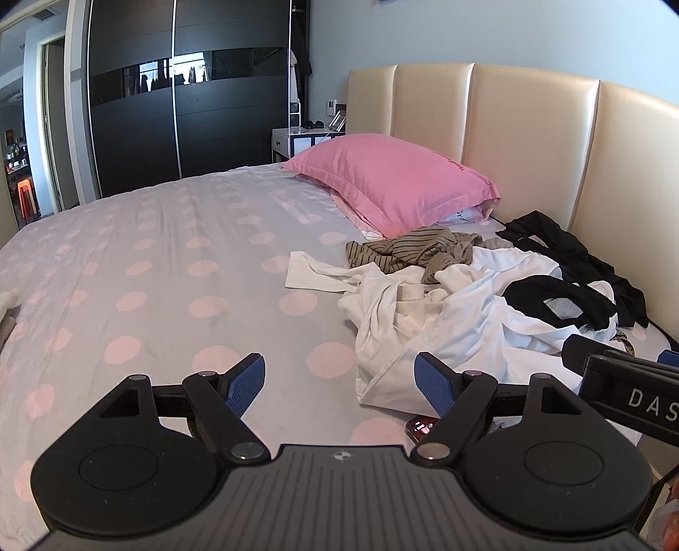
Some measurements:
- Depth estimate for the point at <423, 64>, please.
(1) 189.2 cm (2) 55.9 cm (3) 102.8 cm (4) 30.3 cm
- (3)
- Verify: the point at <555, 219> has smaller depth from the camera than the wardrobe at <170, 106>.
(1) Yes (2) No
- (1)
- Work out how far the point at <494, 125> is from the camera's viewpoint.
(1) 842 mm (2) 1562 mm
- (1)
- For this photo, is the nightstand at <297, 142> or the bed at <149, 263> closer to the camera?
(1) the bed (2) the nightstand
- (1)
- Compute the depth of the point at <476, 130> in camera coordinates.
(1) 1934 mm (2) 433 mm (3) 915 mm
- (3)
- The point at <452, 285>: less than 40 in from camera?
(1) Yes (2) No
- (1)
